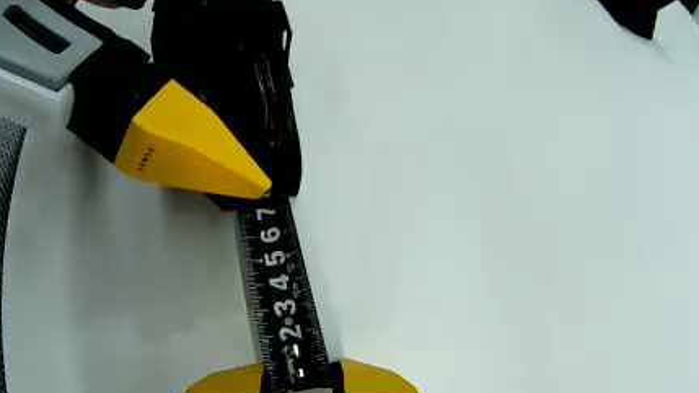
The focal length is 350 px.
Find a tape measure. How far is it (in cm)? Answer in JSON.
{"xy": [282, 307], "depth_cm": 11.5}
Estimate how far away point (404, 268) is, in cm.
14.2
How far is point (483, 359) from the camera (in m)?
0.121
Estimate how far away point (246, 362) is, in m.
0.129
